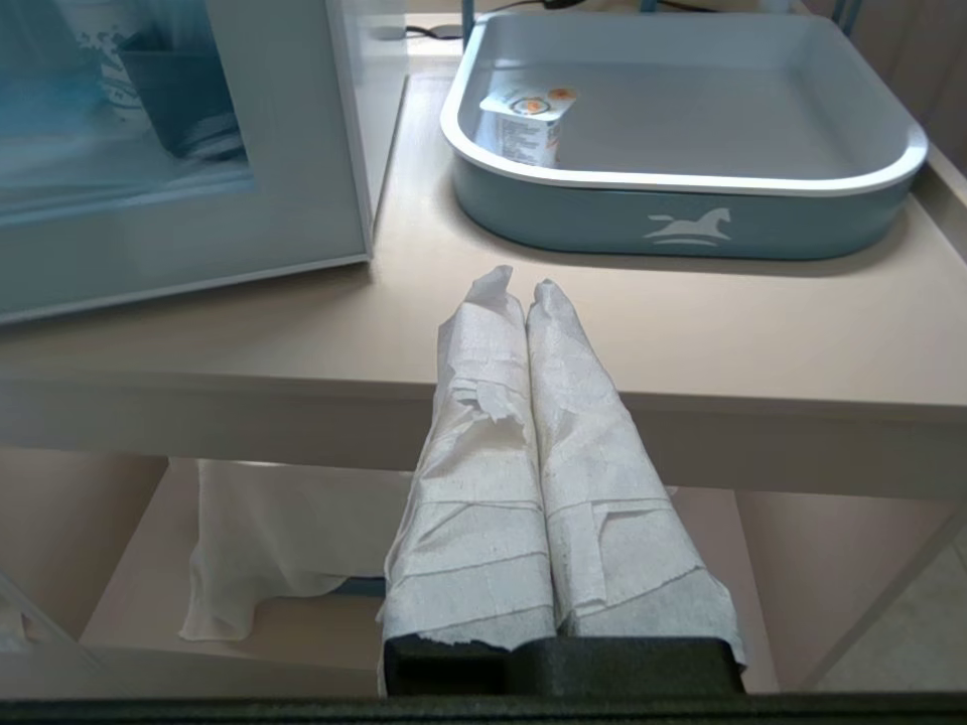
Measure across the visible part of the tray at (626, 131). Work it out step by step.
Actual size ≈ 34.9 cm
Edge pixels: (442, 125), (927, 142)
Size in the image = √((927 − 442)² + (142 − 125)²) = 485 px
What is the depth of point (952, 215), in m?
0.466
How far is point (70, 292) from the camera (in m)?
0.431
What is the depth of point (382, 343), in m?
0.411
